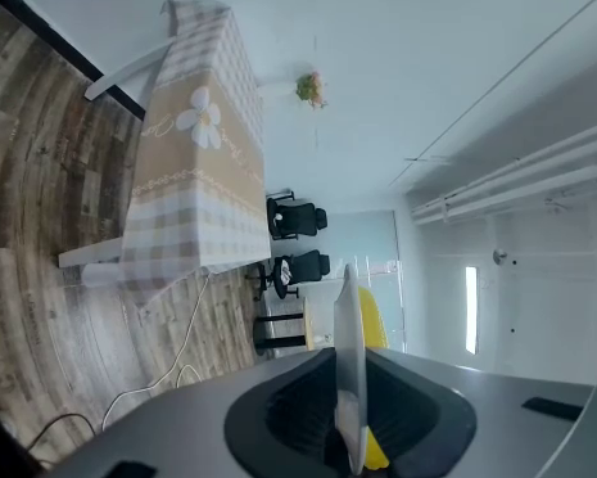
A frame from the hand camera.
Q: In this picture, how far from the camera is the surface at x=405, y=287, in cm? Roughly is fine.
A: around 292 centimetres
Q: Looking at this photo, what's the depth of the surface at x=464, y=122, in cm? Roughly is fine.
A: around 106 centimetres
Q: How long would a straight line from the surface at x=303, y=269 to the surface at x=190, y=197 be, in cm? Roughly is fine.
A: around 261 centimetres
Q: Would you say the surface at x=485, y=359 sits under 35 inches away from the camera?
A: no
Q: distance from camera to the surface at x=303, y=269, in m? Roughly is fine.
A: around 2.94 metres
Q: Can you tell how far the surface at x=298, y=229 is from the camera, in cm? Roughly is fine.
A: around 294 centimetres
